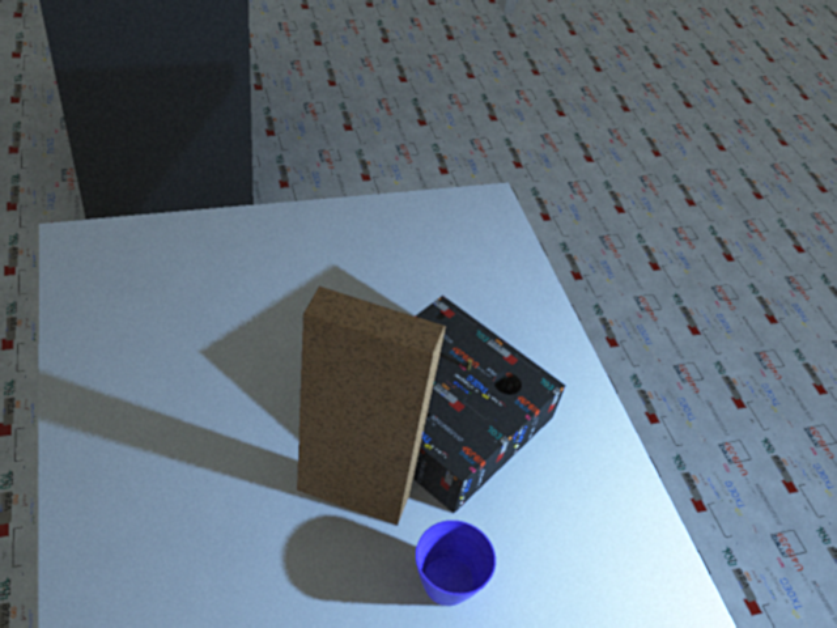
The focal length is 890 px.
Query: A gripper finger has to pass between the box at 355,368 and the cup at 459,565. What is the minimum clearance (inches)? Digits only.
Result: 1.4
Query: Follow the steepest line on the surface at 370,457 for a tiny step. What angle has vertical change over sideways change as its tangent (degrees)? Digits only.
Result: 90
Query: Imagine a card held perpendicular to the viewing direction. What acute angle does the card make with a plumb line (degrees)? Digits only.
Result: 47
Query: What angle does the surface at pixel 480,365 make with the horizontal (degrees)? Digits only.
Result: 0
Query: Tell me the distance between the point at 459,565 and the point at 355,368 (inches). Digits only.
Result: 9.1
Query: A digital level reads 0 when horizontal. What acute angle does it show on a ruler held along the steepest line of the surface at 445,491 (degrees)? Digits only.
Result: 90
